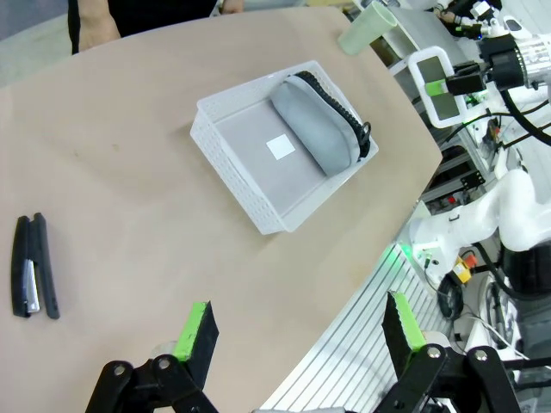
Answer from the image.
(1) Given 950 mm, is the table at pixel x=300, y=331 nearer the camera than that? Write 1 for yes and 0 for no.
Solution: 1
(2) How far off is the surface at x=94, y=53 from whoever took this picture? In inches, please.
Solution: about 16 in
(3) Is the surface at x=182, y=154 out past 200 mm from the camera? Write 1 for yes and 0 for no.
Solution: 1
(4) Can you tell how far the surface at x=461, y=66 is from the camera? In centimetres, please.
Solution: about 39 cm
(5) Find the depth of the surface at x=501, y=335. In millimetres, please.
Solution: about 851 mm
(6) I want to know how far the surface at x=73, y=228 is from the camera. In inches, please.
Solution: about 13 in
